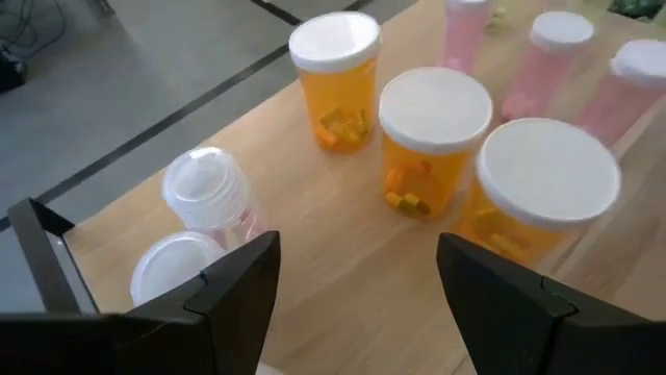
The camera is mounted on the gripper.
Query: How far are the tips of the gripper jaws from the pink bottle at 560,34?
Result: Approximately 0.149 m.
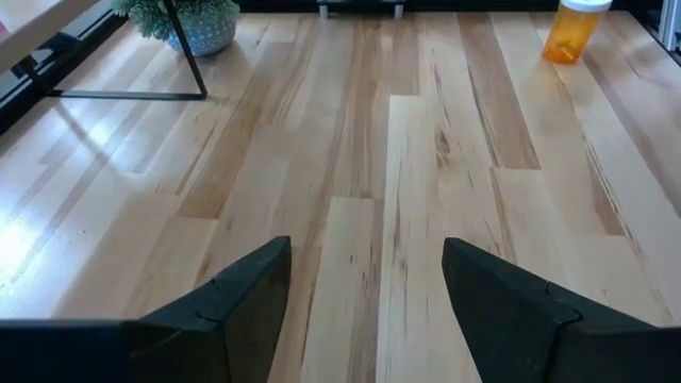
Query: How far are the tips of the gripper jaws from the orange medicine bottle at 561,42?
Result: Approximately 0.414 m.
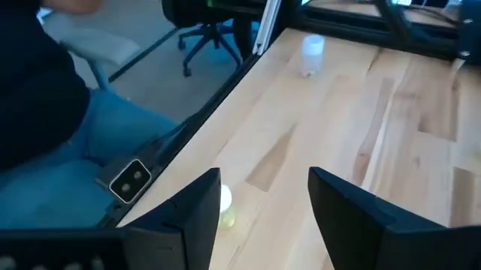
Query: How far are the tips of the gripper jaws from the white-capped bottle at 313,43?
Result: Approximately 0.312 m.
